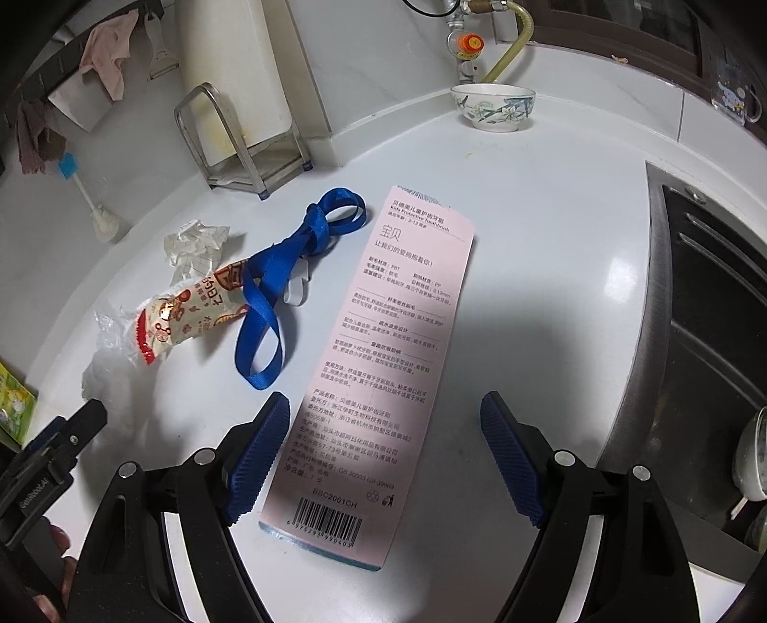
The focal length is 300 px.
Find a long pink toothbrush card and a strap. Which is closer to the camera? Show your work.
Long pink toothbrush card: pixel (383, 359), depth ≈ 13.2 cm
Strap: pixel (283, 269), depth ≈ 17.5 cm
Depths: 13.2 < 17.5
Closer to the camera: long pink toothbrush card
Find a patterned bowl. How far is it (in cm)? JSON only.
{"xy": [494, 105], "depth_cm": 26.6}
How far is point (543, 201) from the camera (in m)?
0.203
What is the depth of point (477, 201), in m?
0.217
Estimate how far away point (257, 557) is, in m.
0.097
